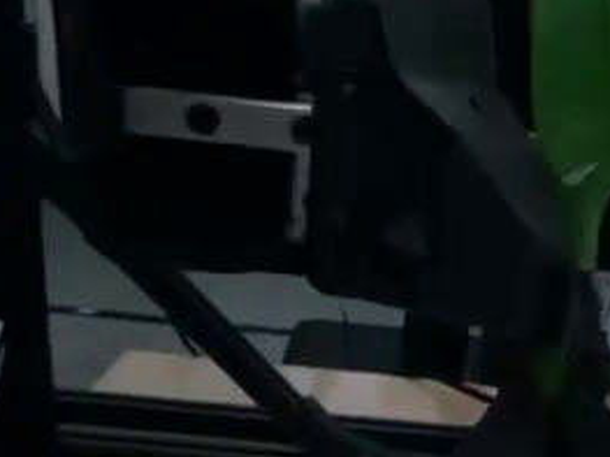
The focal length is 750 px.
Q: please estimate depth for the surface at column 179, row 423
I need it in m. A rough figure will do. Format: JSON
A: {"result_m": 0.57}
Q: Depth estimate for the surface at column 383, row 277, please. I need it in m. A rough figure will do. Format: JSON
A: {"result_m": 0.14}
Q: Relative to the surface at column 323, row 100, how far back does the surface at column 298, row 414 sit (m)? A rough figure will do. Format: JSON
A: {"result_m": 0.37}
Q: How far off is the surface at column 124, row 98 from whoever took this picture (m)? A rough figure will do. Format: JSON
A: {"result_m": 0.16}
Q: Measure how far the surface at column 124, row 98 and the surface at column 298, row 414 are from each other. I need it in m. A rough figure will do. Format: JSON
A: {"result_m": 0.39}
